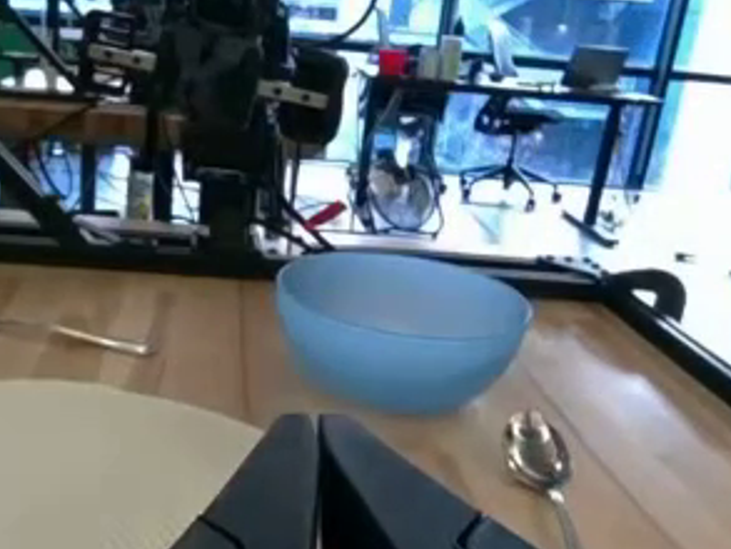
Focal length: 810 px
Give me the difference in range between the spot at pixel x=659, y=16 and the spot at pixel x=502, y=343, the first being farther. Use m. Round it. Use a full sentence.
The spot at pixel x=659, y=16 is more remote from the camera than the spot at pixel x=502, y=343 by 4.1 metres.
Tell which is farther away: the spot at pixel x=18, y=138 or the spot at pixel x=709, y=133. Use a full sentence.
Depth comparison of the spot at pixel x=18, y=138 and the spot at pixel x=709, y=133: the farther is the spot at pixel x=709, y=133.
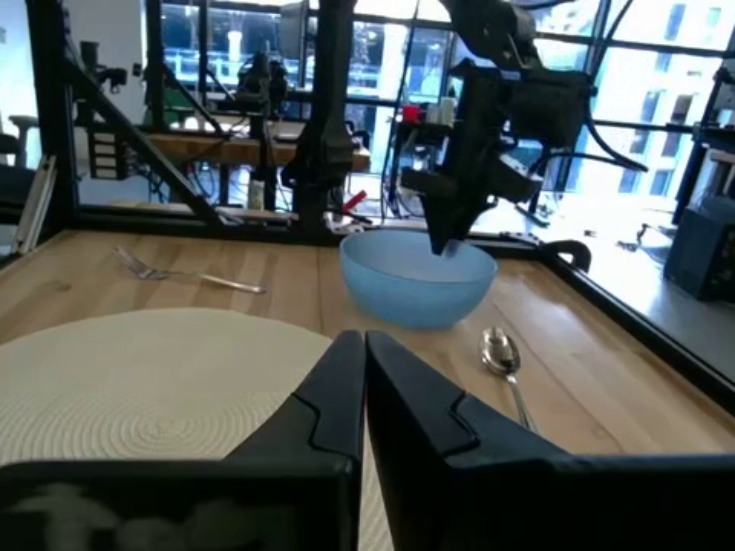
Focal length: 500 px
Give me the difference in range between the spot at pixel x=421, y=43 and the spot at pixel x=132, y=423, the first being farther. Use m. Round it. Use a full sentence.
The spot at pixel x=421, y=43 is more remote from the camera than the spot at pixel x=132, y=423 by 3.8 metres.
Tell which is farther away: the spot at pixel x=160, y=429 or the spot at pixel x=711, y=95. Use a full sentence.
Depth comparison of the spot at pixel x=160, y=429 and the spot at pixel x=711, y=95: the farther is the spot at pixel x=711, y=95.
